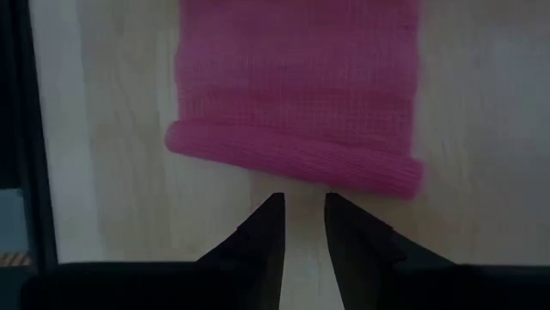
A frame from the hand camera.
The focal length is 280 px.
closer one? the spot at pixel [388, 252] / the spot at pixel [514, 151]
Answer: spot at pixel [388, 252]
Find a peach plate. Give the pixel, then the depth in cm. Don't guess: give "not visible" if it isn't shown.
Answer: not visible
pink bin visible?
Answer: No
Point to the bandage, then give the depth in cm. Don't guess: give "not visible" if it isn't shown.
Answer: [296, 164], 11.0 centimetres
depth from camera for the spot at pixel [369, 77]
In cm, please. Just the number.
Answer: 10.1
